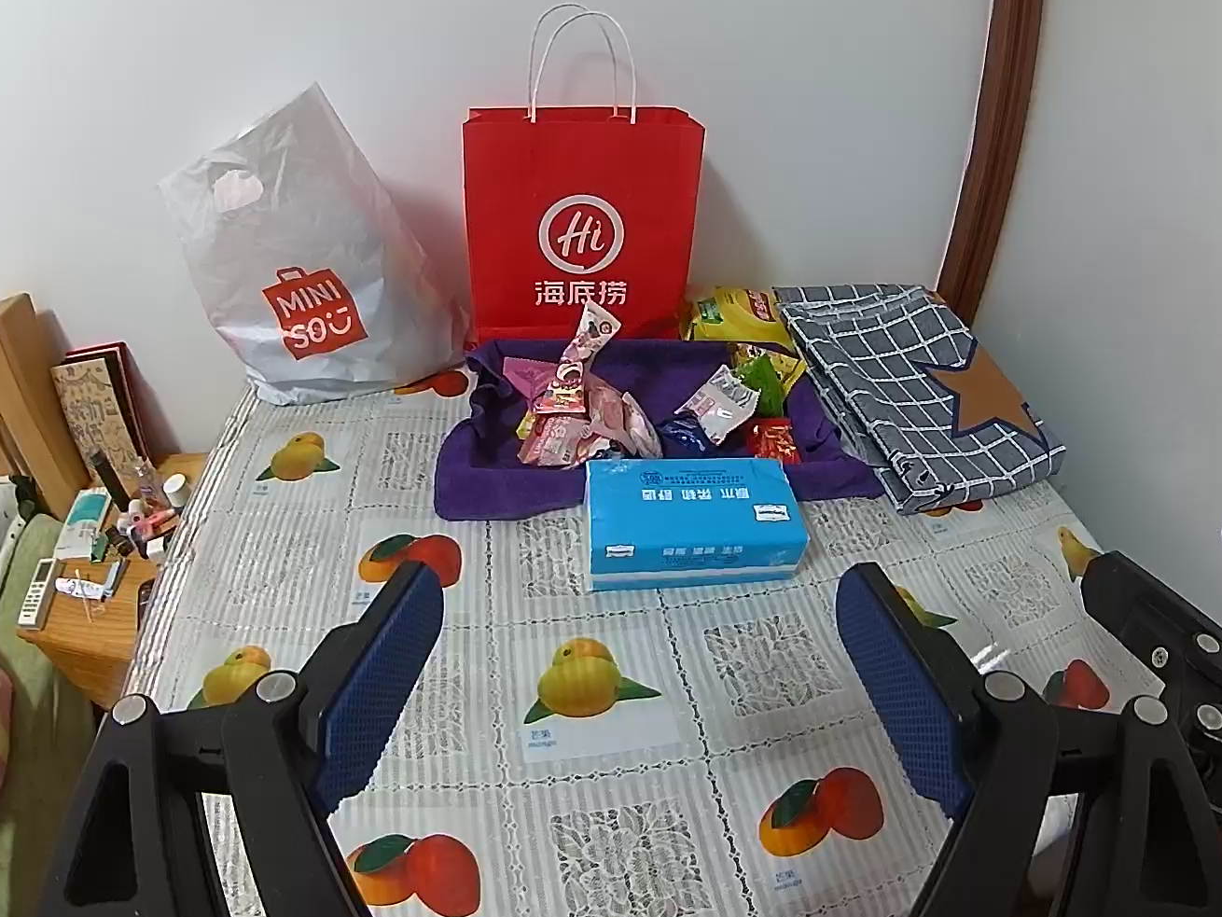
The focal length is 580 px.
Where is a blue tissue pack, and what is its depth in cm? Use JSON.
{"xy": [692, 535], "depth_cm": 38.1}
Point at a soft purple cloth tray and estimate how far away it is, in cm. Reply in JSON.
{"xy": [482, 475], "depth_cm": 43.9}
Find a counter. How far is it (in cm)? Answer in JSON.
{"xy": [611, 811], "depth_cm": 27.4}
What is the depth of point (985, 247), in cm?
71.8
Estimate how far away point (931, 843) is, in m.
0.248
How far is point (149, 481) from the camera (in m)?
0.574
